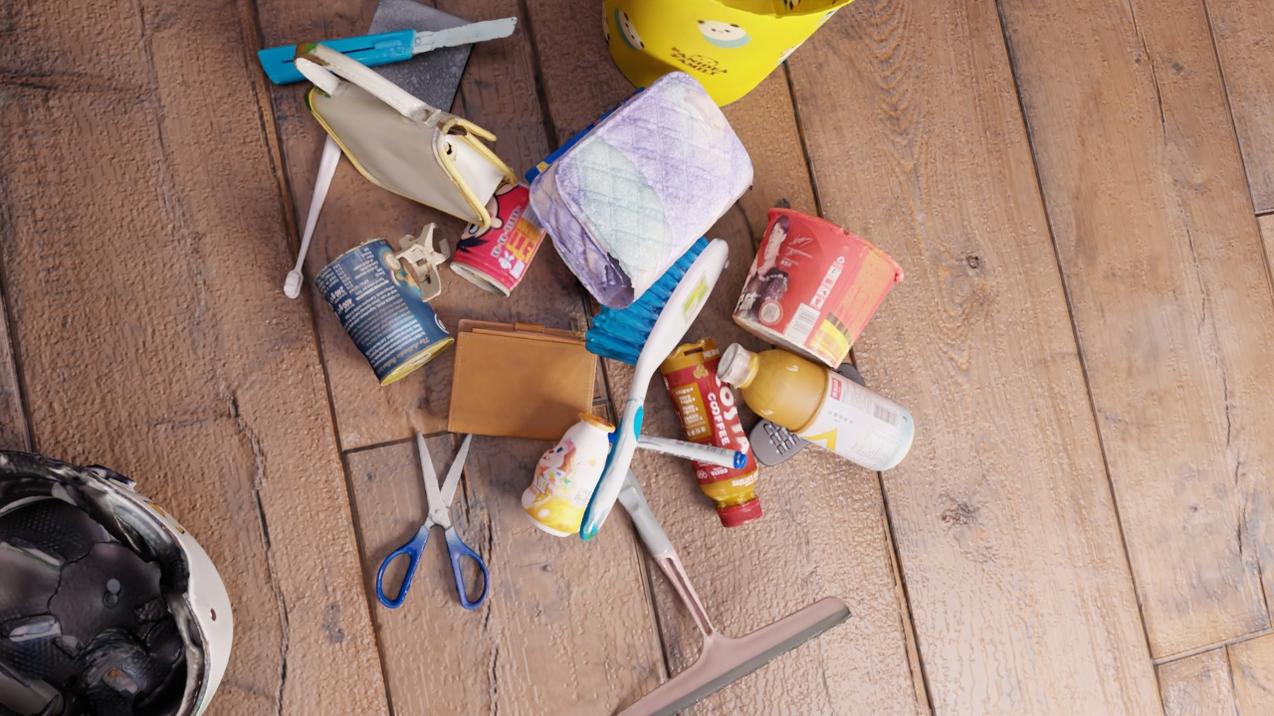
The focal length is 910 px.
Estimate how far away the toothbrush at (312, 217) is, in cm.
83.4
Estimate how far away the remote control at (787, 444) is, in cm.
89.0
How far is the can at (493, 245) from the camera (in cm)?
83.4
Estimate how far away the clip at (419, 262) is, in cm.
80.4
